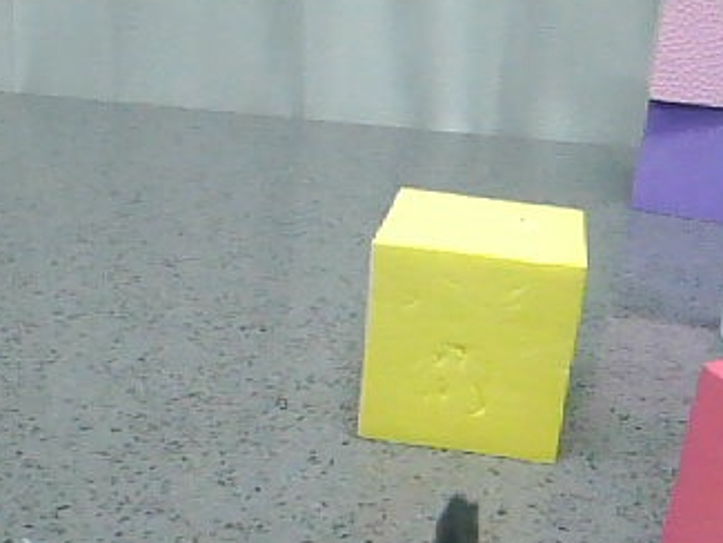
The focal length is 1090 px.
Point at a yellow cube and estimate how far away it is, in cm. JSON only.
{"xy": [479, 279], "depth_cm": 30.1}
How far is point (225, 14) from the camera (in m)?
0.701
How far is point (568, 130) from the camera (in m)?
0.743
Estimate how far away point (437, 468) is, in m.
0.314
